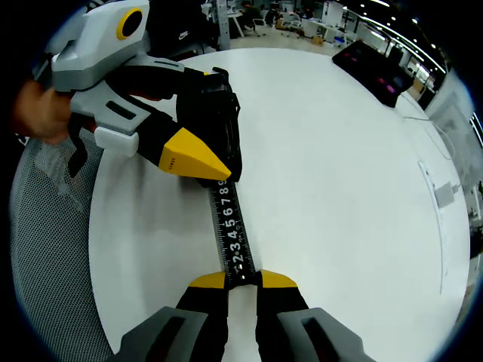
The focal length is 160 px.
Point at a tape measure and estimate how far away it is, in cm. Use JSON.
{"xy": [234, 248], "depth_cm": 11.0}
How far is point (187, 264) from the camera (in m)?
0.13
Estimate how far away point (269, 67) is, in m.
0.26
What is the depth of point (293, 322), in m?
0.04
